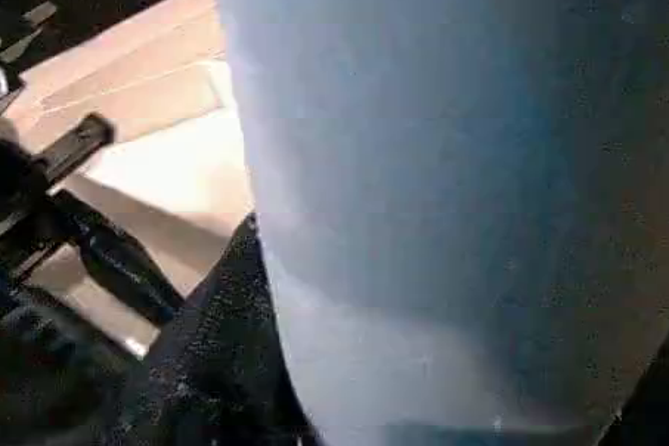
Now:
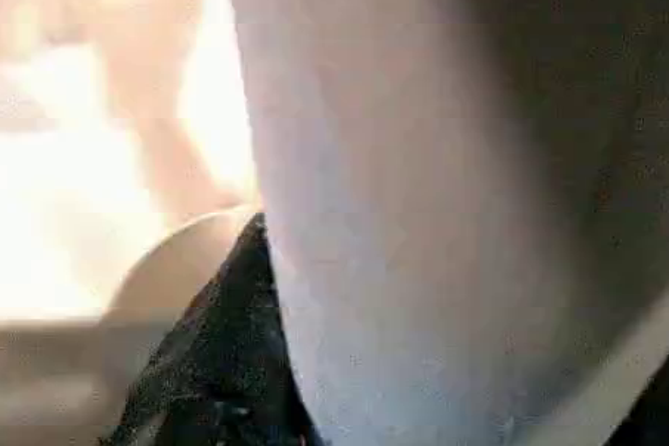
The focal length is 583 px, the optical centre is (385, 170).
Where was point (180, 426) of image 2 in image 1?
on the gripper
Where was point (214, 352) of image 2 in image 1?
on the gripper
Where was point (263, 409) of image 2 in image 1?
on the gripper
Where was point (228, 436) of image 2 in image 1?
on the gripper
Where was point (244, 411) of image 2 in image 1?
on the gripper
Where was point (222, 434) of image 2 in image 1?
on the gripper
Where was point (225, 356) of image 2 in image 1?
on the gripper
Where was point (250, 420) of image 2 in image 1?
on the gripper
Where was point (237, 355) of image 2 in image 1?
on the gripper
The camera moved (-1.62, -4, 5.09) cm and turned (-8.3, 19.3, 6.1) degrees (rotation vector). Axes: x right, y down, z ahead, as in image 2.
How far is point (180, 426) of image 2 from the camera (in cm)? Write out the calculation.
Same point in image 1: it moves with the camera, so can't triangulate
Depth ≈ 6.2 cm
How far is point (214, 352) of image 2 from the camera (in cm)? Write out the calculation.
Same point in image 1: it moves with the camera, so can't triangulate
Depth ≈ 7.0 cm
